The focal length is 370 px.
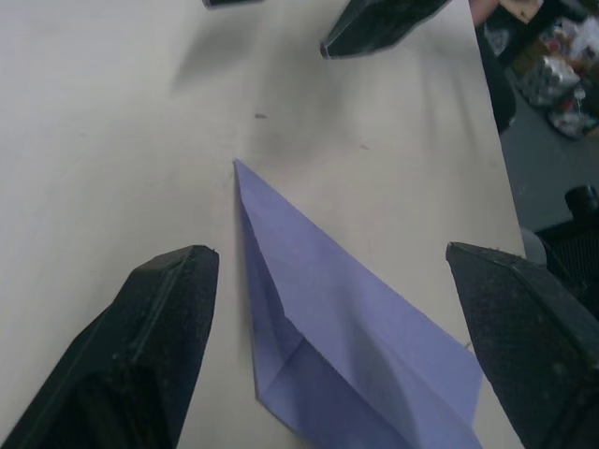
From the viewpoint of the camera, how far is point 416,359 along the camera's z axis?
0.130 metres

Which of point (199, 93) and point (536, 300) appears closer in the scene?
point (536, 300)

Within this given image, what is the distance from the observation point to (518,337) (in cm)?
7.0

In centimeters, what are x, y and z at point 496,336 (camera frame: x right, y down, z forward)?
(4.2, 2.4, 7.7)

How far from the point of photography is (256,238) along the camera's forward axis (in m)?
0.144

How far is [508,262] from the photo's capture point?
0.251 feet

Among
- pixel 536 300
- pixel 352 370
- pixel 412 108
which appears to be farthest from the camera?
pixel 412 108

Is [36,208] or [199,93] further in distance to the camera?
[199,93]

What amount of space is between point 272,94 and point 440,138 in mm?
107

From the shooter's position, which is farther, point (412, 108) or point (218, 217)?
point (412, 108)

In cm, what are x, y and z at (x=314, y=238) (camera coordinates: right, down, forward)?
(0.6, 0.6, 15.2)

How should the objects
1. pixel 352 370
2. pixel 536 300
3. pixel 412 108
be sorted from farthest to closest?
pixel 412 108, pixel 352 370, pixel 536 300

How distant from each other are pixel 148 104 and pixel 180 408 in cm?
13.7

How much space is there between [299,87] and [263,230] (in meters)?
0.095

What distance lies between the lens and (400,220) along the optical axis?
178 mm

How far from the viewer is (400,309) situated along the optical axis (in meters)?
0.145

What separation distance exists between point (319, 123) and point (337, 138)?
0.041 feet

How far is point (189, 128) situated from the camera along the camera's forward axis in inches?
6.49

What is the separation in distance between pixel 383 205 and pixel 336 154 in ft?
0.114

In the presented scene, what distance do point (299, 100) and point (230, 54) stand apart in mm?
43

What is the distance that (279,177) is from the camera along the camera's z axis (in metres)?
0.165

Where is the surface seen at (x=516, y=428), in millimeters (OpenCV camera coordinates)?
(42, 40, 71)

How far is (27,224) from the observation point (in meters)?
0.121
